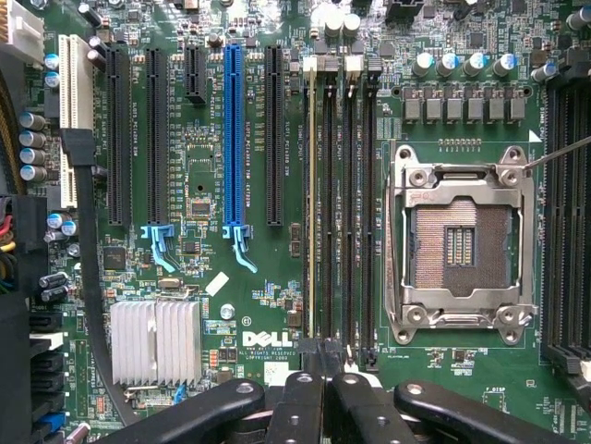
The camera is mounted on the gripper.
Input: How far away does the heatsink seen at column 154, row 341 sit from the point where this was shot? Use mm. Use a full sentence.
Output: The range from the camera to the heatsink seen at column 154, row 341 is 187 mm.
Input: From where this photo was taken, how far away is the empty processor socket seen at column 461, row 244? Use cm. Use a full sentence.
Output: The camera is separated from the empty processor socket seen at column 461, row 244 by 18.6 cm.
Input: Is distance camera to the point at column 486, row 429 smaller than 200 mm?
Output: Yes
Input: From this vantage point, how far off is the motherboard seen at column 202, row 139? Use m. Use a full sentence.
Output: The distance from the camera to the motherboard seen at column 202, row 139 is 0.191 m.
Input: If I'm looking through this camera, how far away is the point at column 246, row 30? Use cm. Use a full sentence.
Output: From the lens, the point at column 246, row 30 is about 18.9 cm away.
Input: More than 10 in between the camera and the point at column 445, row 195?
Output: No
